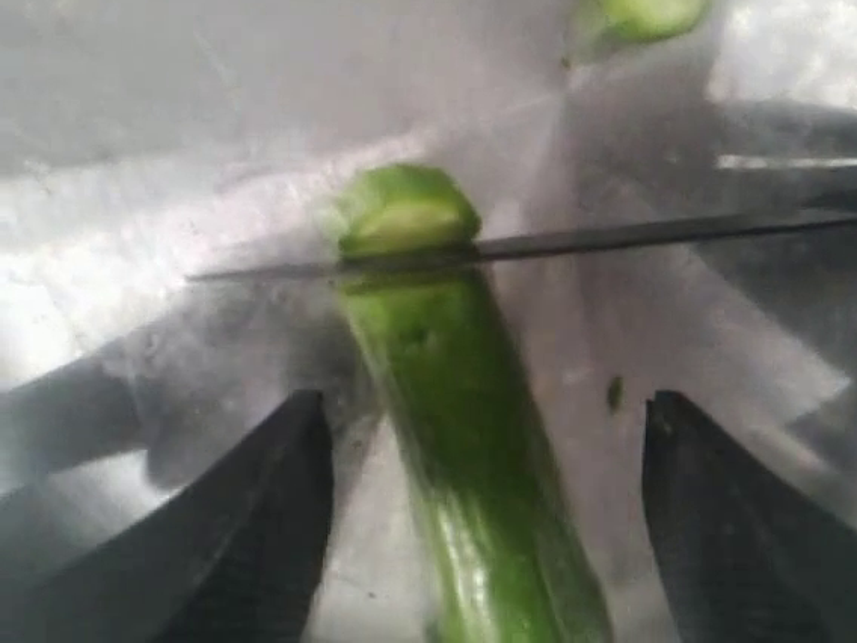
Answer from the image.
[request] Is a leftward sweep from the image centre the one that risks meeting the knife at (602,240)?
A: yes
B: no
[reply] B
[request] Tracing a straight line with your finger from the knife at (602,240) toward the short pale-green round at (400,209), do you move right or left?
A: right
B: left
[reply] B
